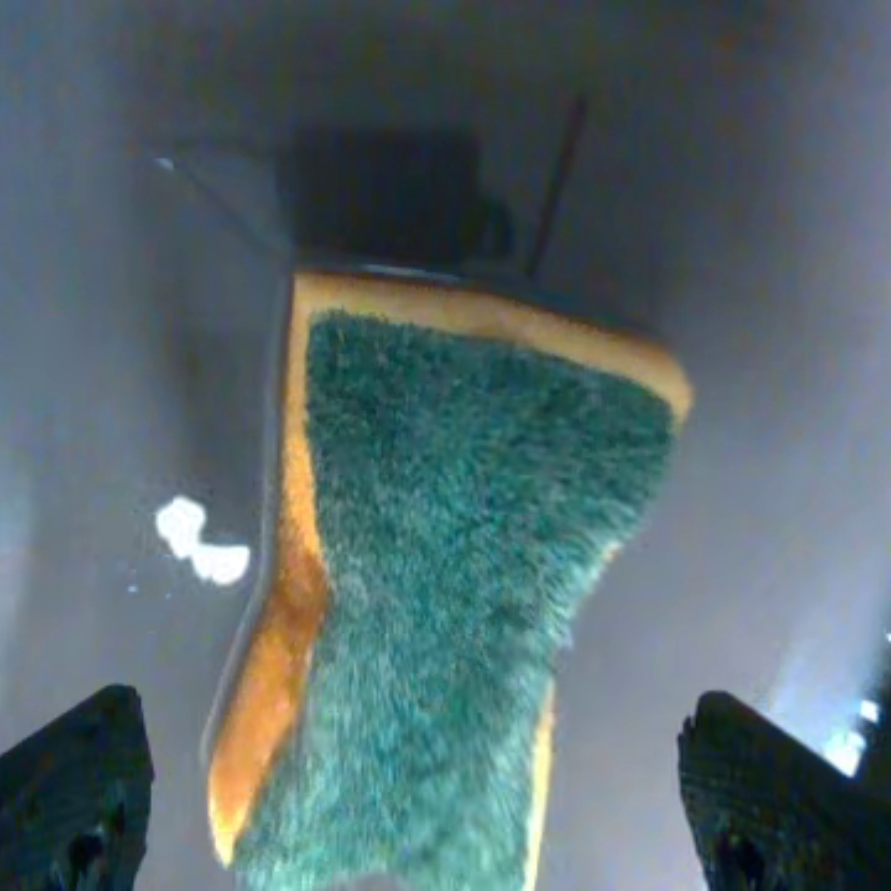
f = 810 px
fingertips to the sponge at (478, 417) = 1.5 in
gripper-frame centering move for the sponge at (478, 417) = right by 0.3 in, then up by 1.2 in
